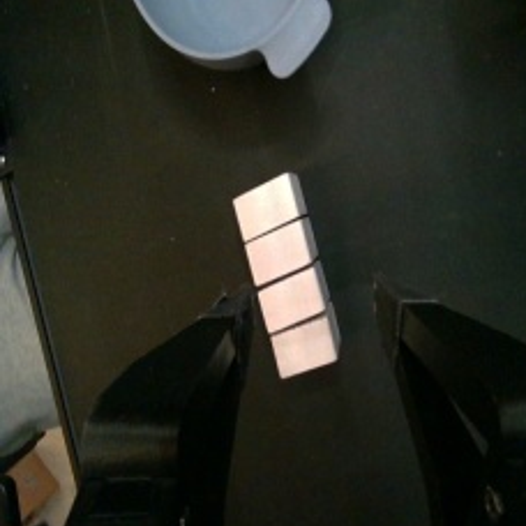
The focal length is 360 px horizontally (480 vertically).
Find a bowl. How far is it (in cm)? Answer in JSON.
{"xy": [227, 12], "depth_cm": 25.7}
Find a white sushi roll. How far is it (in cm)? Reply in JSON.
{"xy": [294, 298], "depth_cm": 22.1}
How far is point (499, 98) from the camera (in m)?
0.23
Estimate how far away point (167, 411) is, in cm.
7.4
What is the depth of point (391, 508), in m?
0.25
